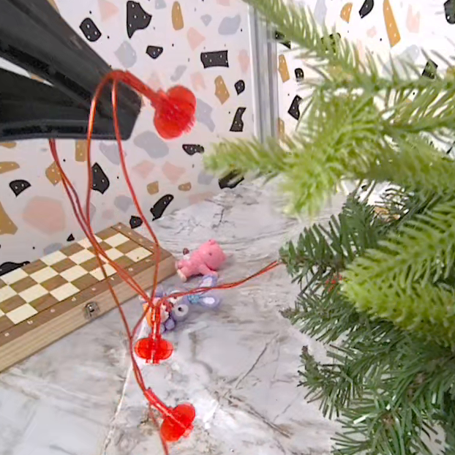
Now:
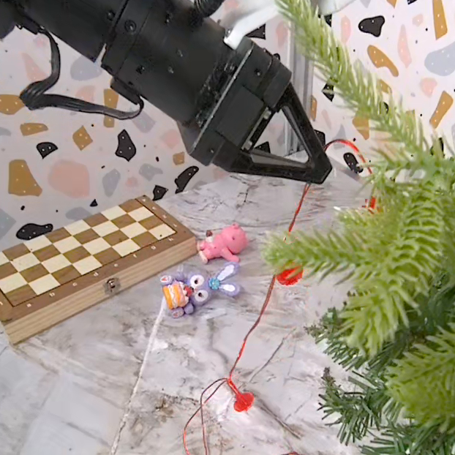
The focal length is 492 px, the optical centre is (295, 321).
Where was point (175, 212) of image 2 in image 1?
[151, 236]
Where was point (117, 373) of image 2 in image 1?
[100, 393]
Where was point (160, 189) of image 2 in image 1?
[136, 219]
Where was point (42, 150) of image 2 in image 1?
[15, 188]
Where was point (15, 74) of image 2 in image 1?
out of view
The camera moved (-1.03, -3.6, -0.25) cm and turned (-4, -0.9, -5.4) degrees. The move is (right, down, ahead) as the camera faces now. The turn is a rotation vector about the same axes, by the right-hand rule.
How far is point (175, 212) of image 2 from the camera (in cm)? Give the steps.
Same point in image 1: (151, 236)
Lens distortion: small, but non-square pixels can throw off triangulation
Depth: about 72.2 cm
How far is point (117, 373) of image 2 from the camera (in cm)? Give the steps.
Same point in image 1: (100, 393)
Lens distortion: small, but non-square pixels can throw off triangulation
Depth: about 50.8 cm
